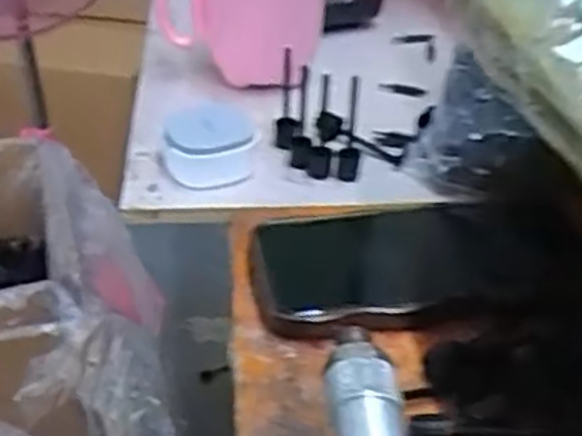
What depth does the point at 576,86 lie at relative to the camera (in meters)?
0.273

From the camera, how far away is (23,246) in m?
1.100

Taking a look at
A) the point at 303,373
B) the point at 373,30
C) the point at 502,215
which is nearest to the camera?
the point at 303,373

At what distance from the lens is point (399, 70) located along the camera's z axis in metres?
0.617

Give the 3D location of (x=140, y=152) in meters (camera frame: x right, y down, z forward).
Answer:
(-0.095, -0.042, 0.522)

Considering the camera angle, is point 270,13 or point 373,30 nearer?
point 270,13

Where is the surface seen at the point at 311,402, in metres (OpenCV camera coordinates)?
(0.008, 0.078, 0.351)

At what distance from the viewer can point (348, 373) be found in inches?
10.47

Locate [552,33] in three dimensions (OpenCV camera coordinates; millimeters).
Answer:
(89, -63, 300)

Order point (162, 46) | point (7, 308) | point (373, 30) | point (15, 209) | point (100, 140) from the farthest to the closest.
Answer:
point (100, 140) > point (15, 209) > point (7, 308) > point (373, 30) > point (162, 46)

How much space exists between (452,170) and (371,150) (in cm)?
6.3

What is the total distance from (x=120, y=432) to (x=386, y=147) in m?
0.330

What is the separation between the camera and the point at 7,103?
1.607 meters

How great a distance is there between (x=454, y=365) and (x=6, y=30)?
0.900m

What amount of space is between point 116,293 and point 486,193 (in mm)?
642

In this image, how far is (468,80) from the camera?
1.540ft

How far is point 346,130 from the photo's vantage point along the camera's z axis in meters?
0.530

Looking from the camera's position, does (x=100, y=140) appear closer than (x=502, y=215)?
No

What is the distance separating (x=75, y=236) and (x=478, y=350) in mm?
733

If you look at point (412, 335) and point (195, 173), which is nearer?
point (412, 335)

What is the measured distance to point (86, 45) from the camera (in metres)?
1.577

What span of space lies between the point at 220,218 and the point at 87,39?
1.191 metres

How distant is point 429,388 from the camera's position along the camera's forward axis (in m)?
0.352
